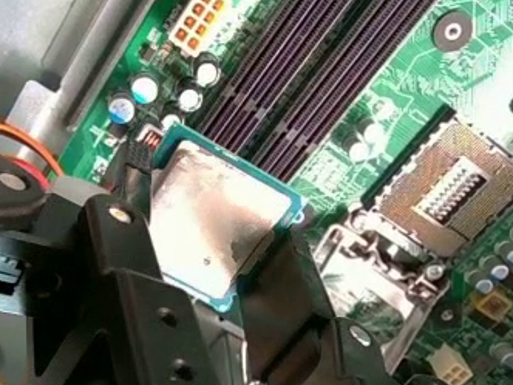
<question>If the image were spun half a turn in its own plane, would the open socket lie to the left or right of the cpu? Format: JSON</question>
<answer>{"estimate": "left"}</answer>
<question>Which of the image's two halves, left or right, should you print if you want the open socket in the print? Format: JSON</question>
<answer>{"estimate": "right"}</answer>
